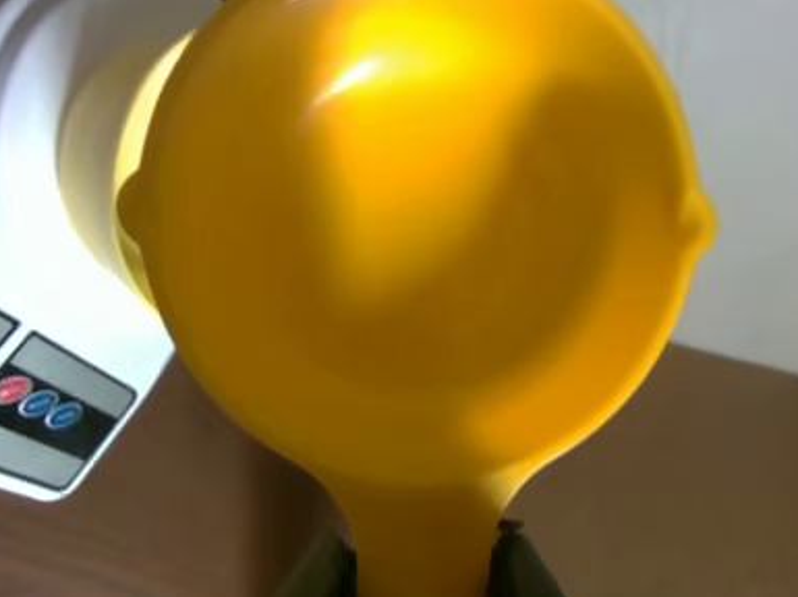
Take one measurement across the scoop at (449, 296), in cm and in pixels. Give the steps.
Real size ≈ 6.3 cm
Edge pixels: (227, 409), (697, 172)
Size in pixels = √((697 - 227)² + (409 - 172)²) = 526 px
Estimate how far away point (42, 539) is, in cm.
32.1
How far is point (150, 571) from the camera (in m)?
0.392
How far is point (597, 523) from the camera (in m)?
0.928
